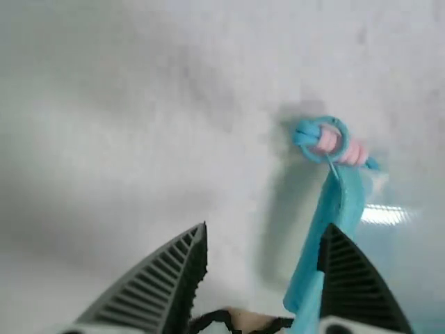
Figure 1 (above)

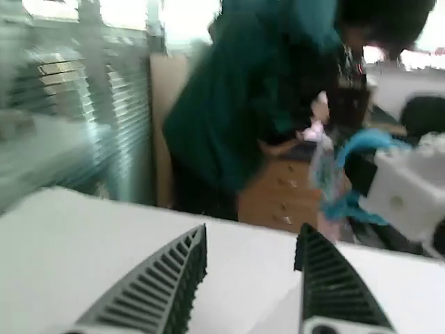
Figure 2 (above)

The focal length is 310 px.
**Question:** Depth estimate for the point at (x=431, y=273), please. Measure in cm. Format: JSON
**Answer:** {"value_cm": 57.4}

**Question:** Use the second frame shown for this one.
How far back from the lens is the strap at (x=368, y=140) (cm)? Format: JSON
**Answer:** {"value_cm": 22.7}

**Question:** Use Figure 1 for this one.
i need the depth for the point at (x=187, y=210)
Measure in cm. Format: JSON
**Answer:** {"value_cm": 18.9}

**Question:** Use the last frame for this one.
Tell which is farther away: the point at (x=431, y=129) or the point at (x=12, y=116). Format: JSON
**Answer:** {"value": "point at (x=431, y=129)"}

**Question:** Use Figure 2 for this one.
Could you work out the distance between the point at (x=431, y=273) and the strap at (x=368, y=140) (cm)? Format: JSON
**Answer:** {"value_cm": 49.1}

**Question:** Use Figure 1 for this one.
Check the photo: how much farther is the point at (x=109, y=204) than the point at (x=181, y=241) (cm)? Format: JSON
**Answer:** {"value_cm": 7.2}

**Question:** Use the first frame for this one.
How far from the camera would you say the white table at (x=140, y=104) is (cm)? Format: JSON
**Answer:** {"value_cm": 15.5}

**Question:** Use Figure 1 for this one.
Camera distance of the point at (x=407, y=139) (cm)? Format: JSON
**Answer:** {"value_cm": 16.7}

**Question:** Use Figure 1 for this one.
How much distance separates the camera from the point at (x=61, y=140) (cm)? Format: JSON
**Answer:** {"value_cm": 16.4}

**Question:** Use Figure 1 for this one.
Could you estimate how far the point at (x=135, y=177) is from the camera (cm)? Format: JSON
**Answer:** {"value_cm": 17.6}

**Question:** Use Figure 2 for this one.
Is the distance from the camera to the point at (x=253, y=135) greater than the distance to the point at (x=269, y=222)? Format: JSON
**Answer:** {"value": false}

